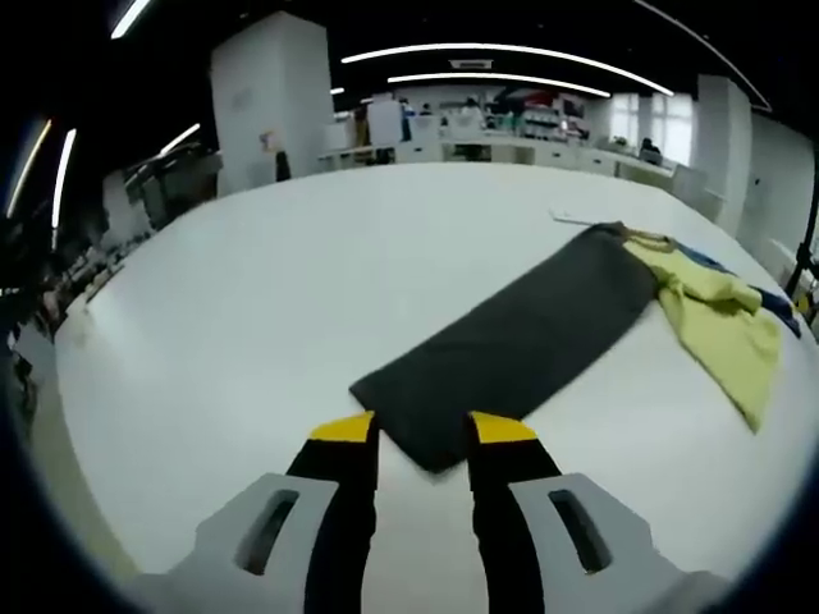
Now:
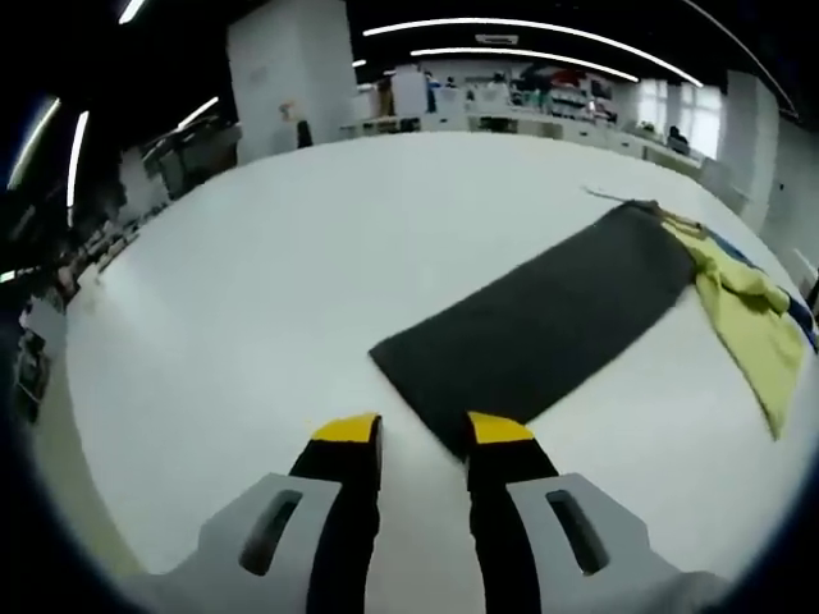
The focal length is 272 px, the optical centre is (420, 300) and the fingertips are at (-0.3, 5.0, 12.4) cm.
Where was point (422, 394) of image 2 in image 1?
[405, 421]
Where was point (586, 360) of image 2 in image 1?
[555, 377]
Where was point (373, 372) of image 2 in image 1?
[354, 406]
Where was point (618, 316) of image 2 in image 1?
[585, 335]
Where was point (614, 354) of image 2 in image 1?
[580, 371]
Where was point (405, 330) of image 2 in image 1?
[384, 366]
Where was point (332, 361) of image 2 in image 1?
[317, 394]
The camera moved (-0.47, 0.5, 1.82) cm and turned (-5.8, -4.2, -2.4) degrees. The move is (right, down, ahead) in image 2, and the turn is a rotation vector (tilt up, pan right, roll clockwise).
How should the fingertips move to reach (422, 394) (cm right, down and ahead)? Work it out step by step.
Same point in image 1: (405, 421)
Lens distortion: small
With the camera's turn undone = (405, 421) rotated by (5.8, 4.2, 2.4) degrees = (421, 389)
Shift in y = 389 - 394 = -5 px, too small to triangulate
Depth: about 14.0 cm
Right of the camera: about 0.1 cm
Down from the camera: about 5.1 cm
From the fingertips = (right, down, depth) - fingertips = (0.1, 5.1, 14.0) - (-0.3, 5.0, 12.4) = (0.4, 0.1, 1.6) cm
Is that point where the fingertips would close? no
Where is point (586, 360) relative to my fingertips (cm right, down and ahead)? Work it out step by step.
Same point in image 1: (555, 377)
Lens distortion: too large to triangulate
Depth: about 14.2 cm
Right of the camera: about 10.2 cm
Down from the camera: about 3.7 cm
From the fingertips = (right, down, depth) - fingertips = (10.2, 3.7, 14.2) - (-0.3, 5.0, 12.4) = (10.5, -1.3, 1.8) cm
Is that point where the fingertips would close? no
